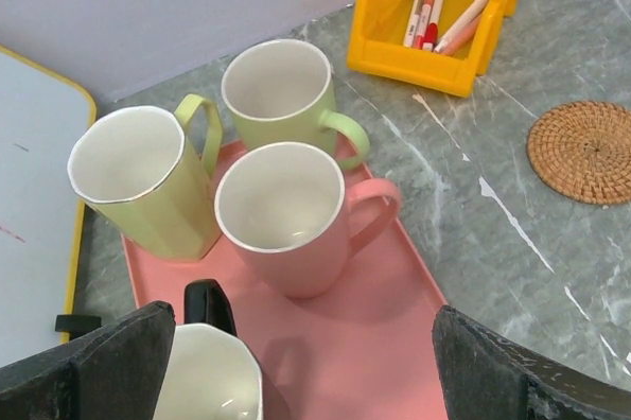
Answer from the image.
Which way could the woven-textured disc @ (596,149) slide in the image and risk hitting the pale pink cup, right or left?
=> Left.
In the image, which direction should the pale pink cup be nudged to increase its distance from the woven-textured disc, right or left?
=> Left.
